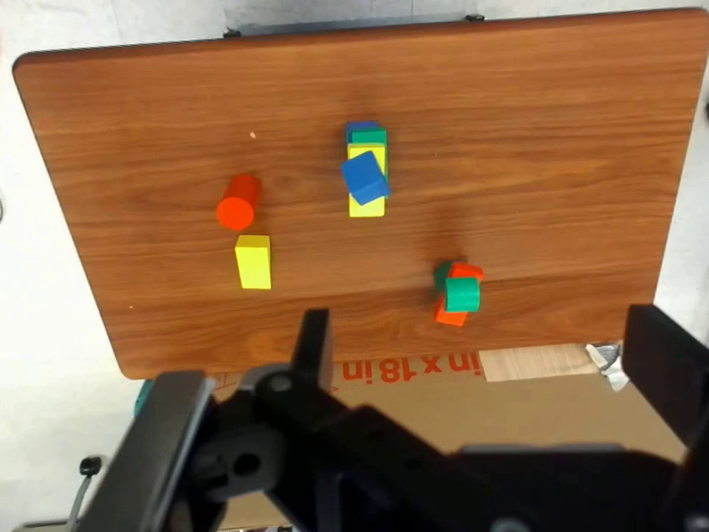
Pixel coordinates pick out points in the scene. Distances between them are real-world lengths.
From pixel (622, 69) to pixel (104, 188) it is 0.469 meters.
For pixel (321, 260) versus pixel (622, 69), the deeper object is pixel (321, 260).
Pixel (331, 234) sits 0.542 meters from the camera.
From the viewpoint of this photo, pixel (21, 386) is 1.534 meters away.
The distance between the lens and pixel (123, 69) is 0.457 meters.
